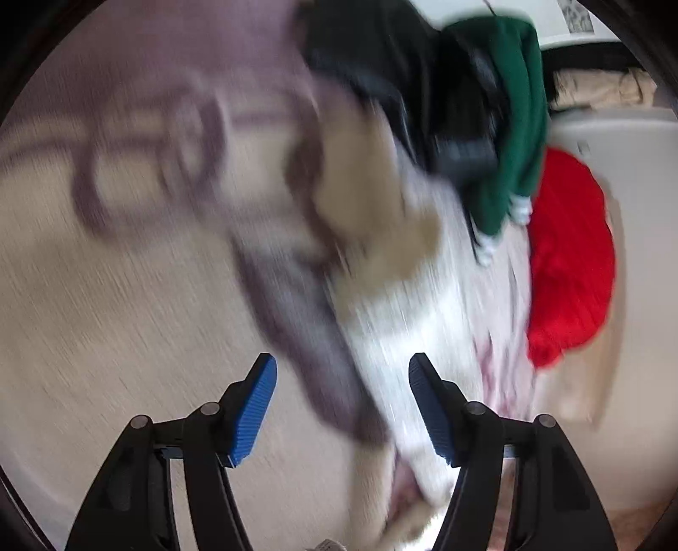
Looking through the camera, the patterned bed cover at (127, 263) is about 10cm away.
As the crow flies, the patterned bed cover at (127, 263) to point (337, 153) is 17cm.
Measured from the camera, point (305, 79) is 16cm away.
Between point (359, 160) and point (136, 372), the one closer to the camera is point (136, 372).
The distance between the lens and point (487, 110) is 19cm.
